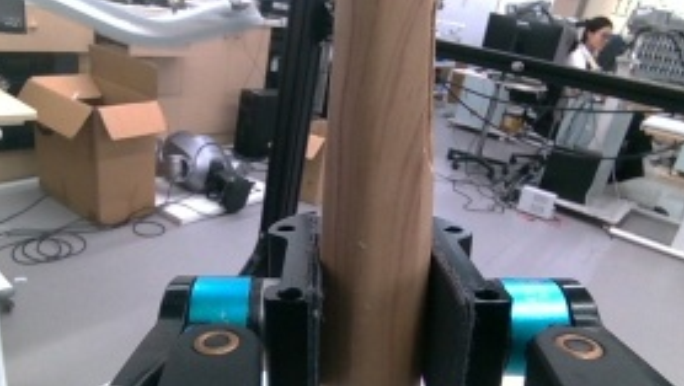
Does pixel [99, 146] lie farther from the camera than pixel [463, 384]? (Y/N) Y
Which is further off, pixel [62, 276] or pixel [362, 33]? pixel [62, 276]
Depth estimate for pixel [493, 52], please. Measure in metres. 1.18 metres
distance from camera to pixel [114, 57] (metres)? 2.45 metres
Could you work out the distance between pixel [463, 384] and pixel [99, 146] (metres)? 2.23 metres
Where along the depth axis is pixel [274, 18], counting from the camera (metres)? 3.61 metres
